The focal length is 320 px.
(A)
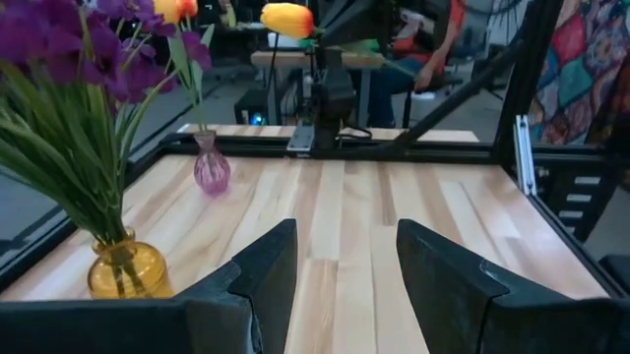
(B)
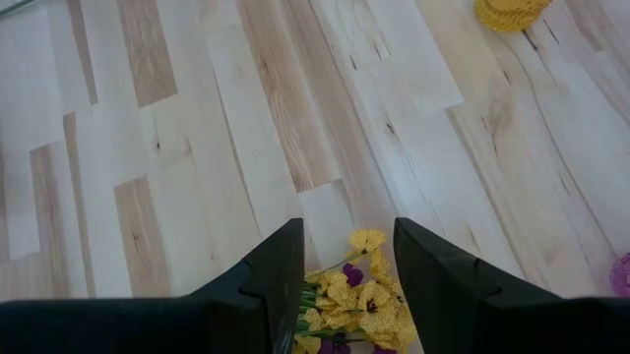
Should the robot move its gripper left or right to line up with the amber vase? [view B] right
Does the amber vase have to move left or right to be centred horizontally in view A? right
